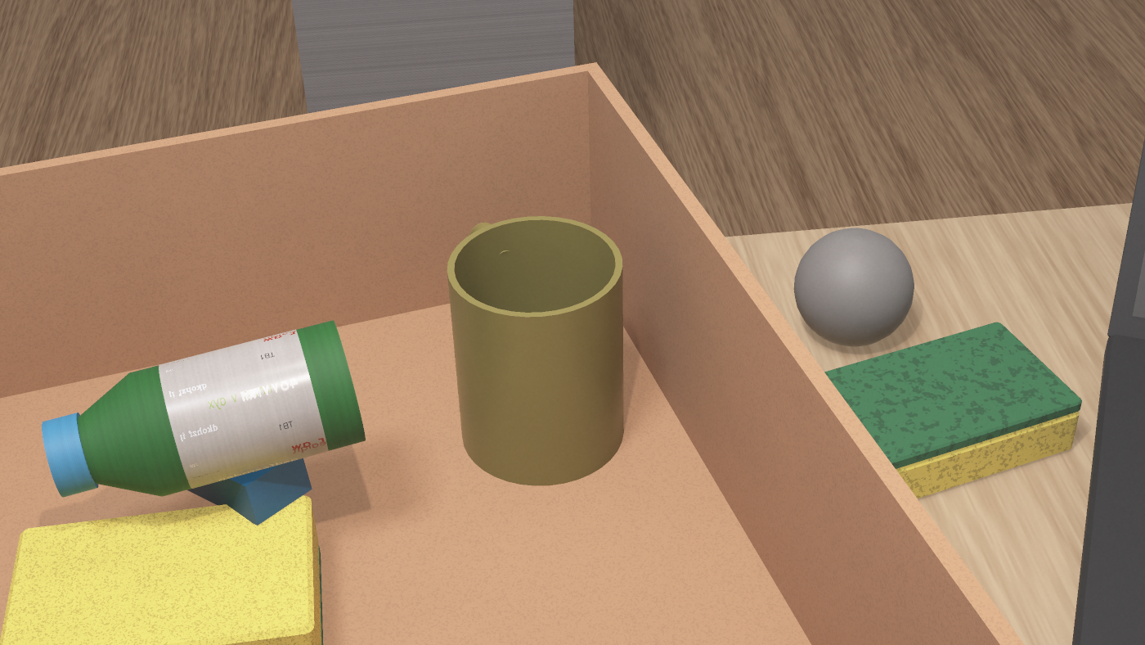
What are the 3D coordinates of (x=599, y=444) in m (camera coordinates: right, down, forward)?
(0.012, 0.053, 0.675)

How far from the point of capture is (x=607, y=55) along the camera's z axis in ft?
7.829

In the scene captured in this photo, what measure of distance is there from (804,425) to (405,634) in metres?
0.179

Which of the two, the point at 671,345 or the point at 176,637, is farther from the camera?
the point at 671,345

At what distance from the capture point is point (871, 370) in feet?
2.271

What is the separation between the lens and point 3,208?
0.679 m

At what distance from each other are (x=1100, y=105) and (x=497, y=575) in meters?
1.821

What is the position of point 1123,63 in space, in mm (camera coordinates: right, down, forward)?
(825, -388, 2323)

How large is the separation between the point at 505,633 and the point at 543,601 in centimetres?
2.2

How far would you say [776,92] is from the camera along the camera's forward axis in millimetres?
2280

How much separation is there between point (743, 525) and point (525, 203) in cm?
20.7

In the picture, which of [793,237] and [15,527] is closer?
[15,527]

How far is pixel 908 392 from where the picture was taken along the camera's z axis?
0.679 m

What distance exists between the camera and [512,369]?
638 millimetres

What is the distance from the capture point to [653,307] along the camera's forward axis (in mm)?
709

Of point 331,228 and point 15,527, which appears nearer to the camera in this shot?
point 15,527

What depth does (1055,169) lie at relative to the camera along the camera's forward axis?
2091 mm
